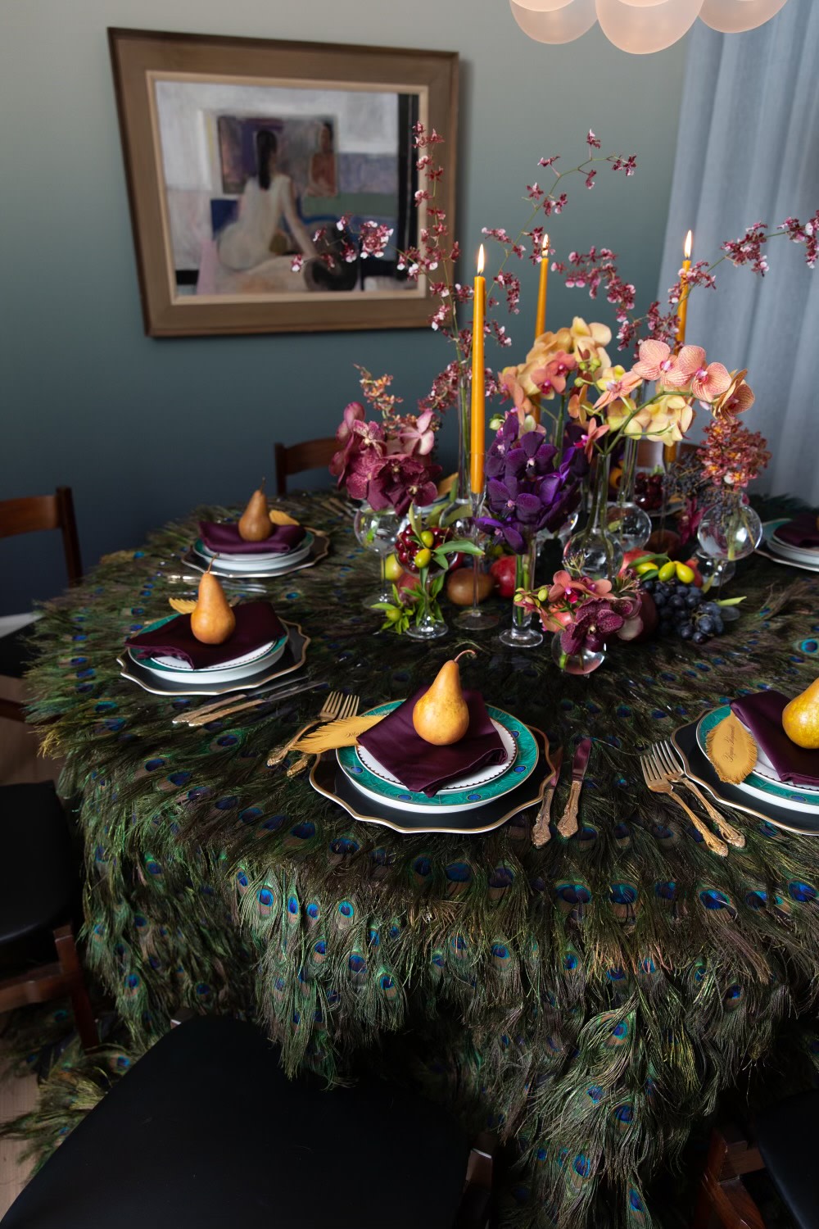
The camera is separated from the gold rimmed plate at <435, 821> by 4.3 ft.
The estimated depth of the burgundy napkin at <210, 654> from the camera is 5.5 ft.
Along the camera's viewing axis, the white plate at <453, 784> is 4.5 ft out.
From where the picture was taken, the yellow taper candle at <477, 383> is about 5.3 ft away.
